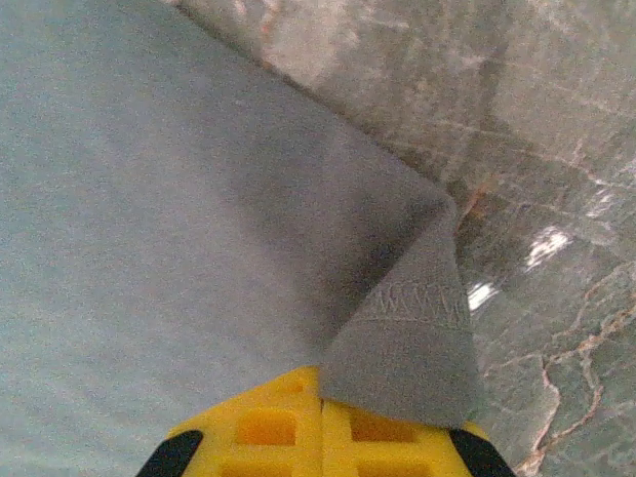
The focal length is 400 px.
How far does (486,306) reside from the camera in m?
0.088

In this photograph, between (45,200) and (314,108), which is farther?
(45,200)

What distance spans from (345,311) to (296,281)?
1.4 centimetres

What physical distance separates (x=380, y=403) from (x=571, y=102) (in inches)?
2.46

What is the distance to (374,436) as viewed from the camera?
0.073 metres

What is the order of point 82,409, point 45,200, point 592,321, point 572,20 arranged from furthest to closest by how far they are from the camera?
point 82,409
point 45,200
point 592,321
point 572,20

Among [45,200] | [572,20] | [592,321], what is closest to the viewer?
[572,20]

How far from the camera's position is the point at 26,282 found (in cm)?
12.0

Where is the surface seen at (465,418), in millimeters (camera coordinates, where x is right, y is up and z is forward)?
(25, -31, 68)

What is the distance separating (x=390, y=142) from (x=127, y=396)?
0.385ft

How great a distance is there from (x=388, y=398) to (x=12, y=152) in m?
0.106

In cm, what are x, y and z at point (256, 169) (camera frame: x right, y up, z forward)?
(-1.3, 1.5, 8.7)

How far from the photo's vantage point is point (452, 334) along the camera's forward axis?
0.071 m

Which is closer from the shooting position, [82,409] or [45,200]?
[45,200]

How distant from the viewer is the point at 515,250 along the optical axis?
0.081 metres

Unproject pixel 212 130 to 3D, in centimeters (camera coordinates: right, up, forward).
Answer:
(-2.2, 2.3, 8.5)

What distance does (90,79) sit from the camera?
87mm

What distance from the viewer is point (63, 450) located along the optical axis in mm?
156

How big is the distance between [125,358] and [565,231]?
12.4 centimetres

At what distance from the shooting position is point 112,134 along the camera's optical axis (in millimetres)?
92

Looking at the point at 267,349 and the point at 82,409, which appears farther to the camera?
the point at 82,409

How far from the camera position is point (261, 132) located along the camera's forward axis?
0.272 ft
